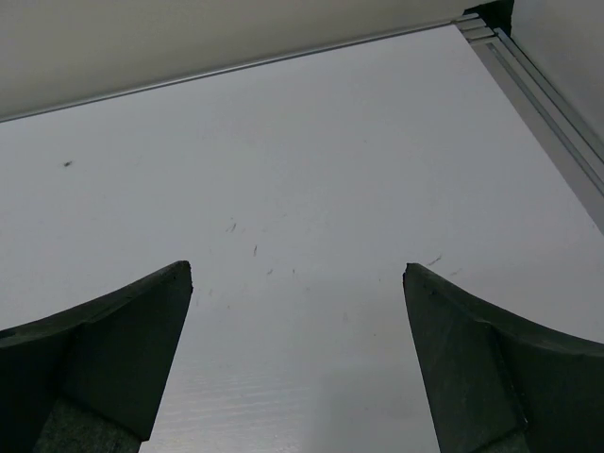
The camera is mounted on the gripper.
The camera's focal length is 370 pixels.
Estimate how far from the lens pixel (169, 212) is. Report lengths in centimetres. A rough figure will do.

37

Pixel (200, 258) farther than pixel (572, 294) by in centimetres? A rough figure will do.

8

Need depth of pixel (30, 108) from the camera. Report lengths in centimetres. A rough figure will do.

60

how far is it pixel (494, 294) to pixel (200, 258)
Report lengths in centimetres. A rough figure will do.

24

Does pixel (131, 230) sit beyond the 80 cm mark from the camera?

nope

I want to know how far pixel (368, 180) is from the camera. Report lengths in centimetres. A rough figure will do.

35

